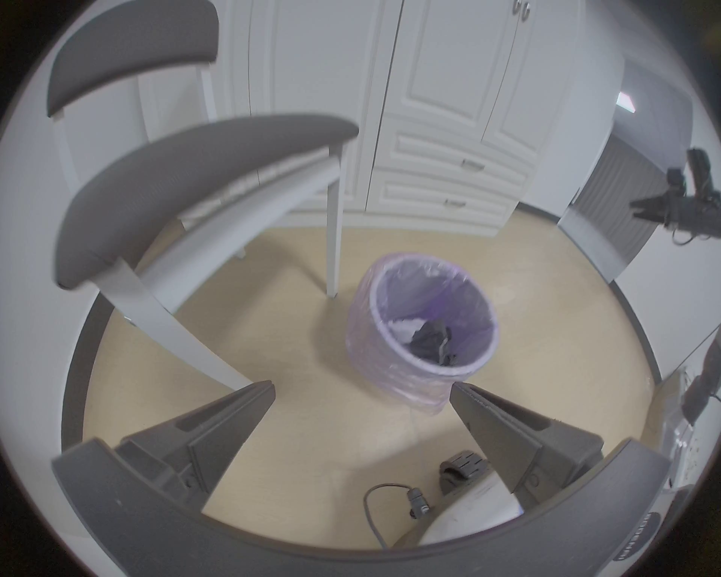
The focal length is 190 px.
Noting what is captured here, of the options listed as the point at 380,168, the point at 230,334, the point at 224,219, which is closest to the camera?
the point at 224,219

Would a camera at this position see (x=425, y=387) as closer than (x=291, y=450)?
Yes

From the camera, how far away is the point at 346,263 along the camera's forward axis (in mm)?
675

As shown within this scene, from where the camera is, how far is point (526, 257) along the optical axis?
3.019ft

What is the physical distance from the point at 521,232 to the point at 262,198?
1.63m

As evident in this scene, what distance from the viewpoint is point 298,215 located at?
2.401ft

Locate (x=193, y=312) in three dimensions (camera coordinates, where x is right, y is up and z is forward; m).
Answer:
(-0.497, -0.070, 0.468)

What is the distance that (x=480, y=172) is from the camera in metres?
0.65

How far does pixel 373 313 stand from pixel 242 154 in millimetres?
235

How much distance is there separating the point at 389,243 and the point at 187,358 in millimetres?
745

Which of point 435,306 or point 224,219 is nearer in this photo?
point 224,219

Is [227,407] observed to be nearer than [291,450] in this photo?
Yes

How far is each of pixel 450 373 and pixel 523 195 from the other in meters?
1.05

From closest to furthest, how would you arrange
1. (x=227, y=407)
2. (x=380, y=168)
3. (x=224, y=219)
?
(x=227, y=407)
(x=224, y=219)
(x=380, y=168)

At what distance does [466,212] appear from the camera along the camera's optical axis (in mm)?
818

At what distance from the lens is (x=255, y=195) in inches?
6.28

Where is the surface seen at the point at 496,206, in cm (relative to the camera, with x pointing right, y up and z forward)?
(67.6, 40.9, 79.8)

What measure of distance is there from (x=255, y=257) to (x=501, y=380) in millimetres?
895

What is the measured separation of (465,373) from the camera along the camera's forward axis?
0.772 ft

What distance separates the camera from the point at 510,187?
0.71m

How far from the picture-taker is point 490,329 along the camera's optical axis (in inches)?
11.37

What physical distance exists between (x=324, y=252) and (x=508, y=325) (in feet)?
2.38

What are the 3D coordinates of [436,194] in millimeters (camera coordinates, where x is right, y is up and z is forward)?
(318, 394, 731)
